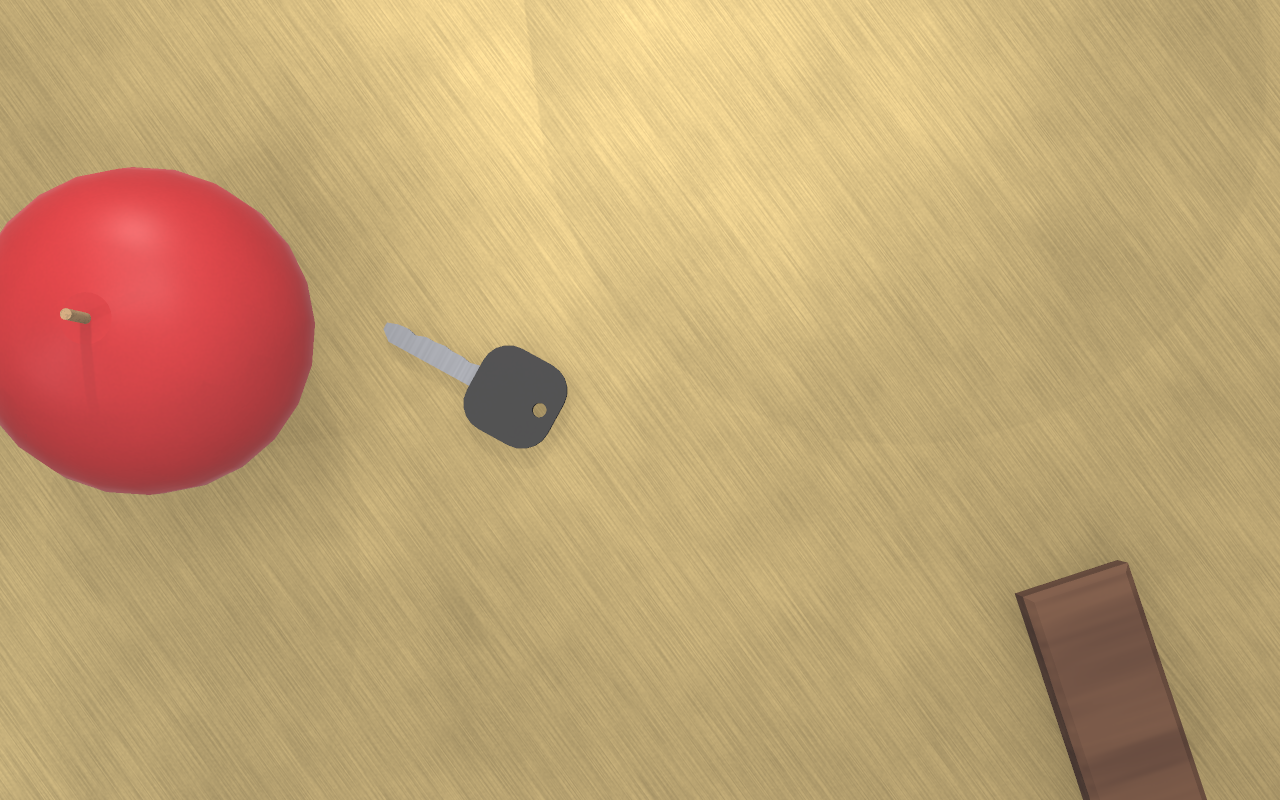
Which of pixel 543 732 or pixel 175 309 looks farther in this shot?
pixel 543 732

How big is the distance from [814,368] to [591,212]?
0.251 feet

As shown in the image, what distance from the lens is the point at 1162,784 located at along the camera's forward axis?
35.5 cm

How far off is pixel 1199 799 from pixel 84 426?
0.982 ft

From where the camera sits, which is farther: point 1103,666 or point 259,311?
point 1103,666

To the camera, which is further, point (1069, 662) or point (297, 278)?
point (1069, 662)

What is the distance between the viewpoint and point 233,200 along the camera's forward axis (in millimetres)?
326

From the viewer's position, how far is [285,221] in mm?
372

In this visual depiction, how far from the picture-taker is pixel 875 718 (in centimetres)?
36.8

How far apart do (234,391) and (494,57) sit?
0.126 meters

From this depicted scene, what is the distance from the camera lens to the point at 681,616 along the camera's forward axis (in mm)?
369

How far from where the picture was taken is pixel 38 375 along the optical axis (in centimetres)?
29.8

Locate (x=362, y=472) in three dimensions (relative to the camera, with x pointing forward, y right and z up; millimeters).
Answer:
(370, -78, -20)

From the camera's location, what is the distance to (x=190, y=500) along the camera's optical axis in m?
0.370

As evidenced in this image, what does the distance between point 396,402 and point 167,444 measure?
7.6 cm

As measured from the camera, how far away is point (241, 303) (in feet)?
1.012

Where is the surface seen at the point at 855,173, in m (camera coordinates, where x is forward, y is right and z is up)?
(0.373, 0.061, 0.064)
